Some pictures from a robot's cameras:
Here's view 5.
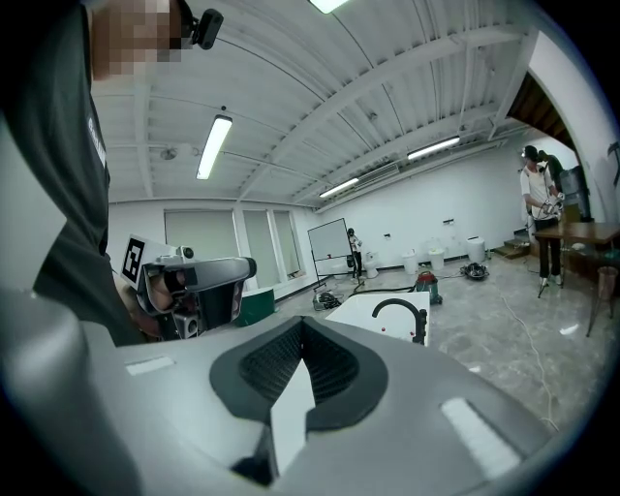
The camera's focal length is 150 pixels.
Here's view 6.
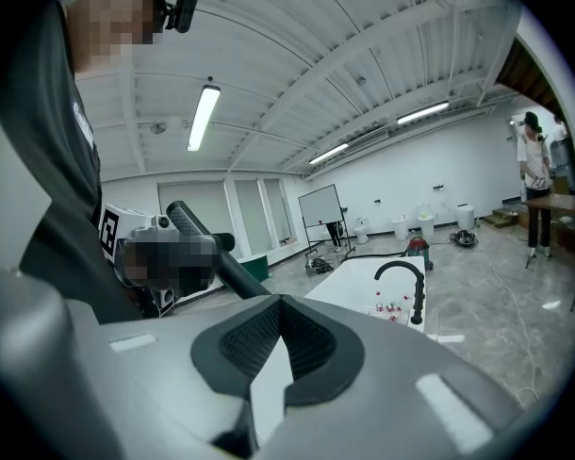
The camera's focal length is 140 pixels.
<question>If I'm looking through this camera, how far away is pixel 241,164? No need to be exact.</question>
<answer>3.5 m</answer>
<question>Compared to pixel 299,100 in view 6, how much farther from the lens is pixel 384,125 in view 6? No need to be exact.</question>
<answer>0.9 m</answer>
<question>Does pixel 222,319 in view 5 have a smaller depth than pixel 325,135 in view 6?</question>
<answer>yes</answer>
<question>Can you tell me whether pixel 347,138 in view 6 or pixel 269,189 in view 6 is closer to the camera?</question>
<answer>pixel 347,138 in view 6</answer>
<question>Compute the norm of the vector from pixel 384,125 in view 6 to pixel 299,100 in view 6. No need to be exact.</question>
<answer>2.6 m</answer>
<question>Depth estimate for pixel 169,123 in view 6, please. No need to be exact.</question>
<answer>1.2 m</answer>
